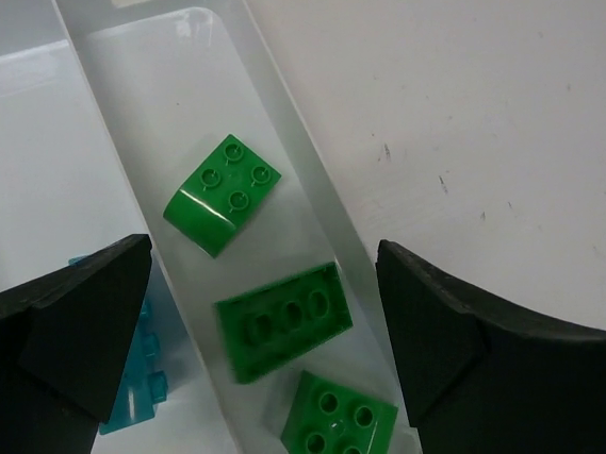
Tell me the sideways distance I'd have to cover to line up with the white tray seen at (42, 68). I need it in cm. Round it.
left by 11 cm
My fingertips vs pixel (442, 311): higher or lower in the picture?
higher
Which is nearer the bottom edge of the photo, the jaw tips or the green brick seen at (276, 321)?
the green brick seen at (276, 321)
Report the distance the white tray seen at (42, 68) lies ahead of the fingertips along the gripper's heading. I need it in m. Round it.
0.10 m
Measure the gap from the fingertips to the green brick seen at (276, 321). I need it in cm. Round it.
5 cm
